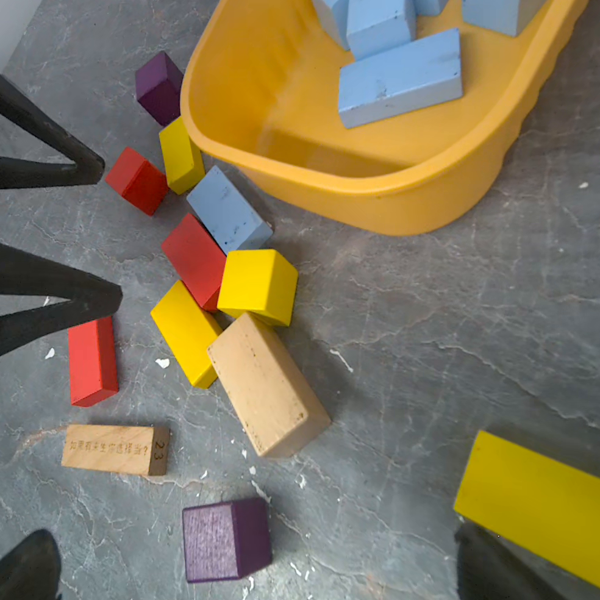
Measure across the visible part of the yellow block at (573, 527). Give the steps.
True size ≈ 2.9 cm
Edge pixels: (558, 565), (594, 477)
Apparent size = √((594 - 558)² + (565 - 477)²) = 95 px
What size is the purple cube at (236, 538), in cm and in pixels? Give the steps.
True size ≈ 3.9 cm
Edge pixels: (184, 543), (268, 536)
Apparent size = √((268 - 184)² + (543 - 536)²) = 84 px
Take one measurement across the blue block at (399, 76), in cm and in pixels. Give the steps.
True size ≈ 3.2 cm
Edge pixels: (392, 49), (410, 111)
Apparent size = √((410 - 392)² + (111 - 49)²) = 65 px
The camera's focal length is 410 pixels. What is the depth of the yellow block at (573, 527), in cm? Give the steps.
Depth = focal length · true size / apparent size = 410 · 2.9 / 95 = 12.5 cm
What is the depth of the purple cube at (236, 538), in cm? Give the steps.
Depth = focal length · true size / apparent size = 410 · 3.9 / 84 = 19.0 cm
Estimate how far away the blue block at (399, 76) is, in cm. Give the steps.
Depth = focal length · true size / apparent size = 410 · 3.2 / 65 = 20.2 cm
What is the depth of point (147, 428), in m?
0.233
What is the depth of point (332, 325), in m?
0.210
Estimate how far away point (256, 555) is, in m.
0.183
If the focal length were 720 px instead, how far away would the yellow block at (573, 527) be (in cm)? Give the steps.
Depth = focal length · true size / apparent size = 720 · 2.9 / 95 = 22.0 cm
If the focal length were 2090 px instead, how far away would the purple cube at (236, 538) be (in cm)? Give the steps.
Depth = focal length · true size / apparent size = 2090 · 3.9 / 84 = 97.0 cm
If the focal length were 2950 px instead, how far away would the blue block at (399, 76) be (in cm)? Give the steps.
Depth = focal length · true size / apparent size = 2950 · 3.2 / 65 = 145.2 cm
